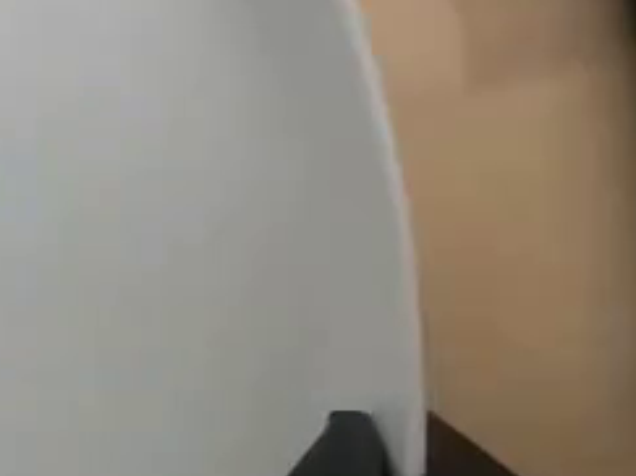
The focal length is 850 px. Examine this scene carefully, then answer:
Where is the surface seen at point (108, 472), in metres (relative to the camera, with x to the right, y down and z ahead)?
(-0.033, 0.037, 0.131)

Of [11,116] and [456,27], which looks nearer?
[11,116]

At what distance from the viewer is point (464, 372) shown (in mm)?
164

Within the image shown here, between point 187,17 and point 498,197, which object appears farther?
point 498,197

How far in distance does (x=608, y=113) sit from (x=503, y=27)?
26mm

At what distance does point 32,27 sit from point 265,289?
2.19 inches

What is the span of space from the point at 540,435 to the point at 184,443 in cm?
7.2

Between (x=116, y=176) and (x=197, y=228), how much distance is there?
0.053 feet

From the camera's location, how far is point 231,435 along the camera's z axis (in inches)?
4.85

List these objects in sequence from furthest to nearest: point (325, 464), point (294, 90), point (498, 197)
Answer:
point (498, 197) → point (294, 90) → point (325, 464)

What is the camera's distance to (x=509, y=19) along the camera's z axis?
0.170 m

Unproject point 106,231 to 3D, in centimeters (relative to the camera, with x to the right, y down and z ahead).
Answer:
(-3.3, -0.1, 13.3)

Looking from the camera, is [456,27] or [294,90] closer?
[294,90]

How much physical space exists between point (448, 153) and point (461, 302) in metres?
0.029

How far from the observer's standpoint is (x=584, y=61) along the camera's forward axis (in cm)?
16.9

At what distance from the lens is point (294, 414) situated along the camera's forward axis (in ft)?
0.389

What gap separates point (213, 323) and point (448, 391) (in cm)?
5.9

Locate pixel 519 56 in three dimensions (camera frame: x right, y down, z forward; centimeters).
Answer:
(3.9, -3.5, 16.9)

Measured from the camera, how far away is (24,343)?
13.7 centimetres

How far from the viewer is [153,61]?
0.421 ft

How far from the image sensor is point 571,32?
16.9 centimetres

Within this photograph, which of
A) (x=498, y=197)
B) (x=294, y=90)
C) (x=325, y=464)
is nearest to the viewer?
(x=325, y=464)

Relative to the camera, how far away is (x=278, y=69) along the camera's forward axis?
0.118 metres
